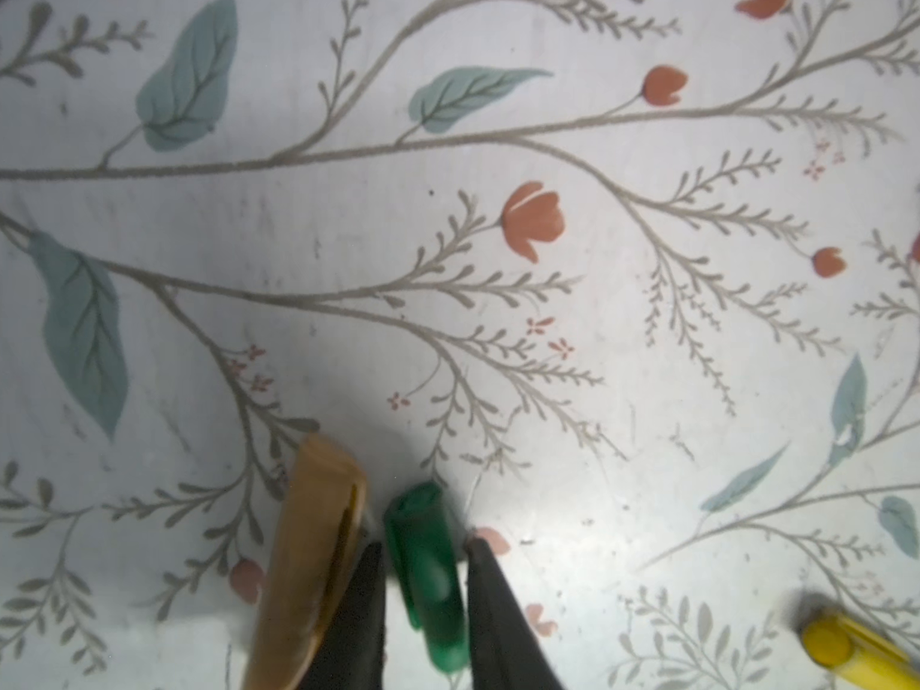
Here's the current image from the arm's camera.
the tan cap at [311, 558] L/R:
left
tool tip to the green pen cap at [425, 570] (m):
0.007
